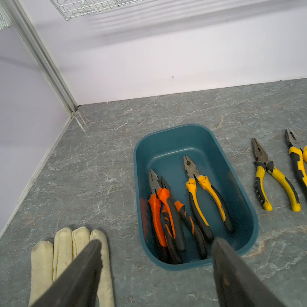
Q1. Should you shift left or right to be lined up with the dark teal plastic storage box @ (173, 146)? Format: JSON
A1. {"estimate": "right"}

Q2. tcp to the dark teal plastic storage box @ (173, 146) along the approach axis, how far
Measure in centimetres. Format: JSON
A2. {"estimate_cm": 30.4}

